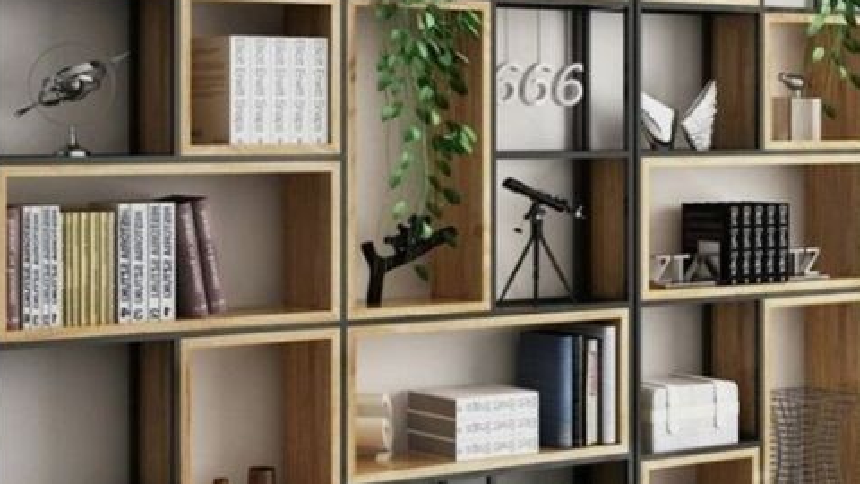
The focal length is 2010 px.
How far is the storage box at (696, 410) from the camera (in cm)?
540.2
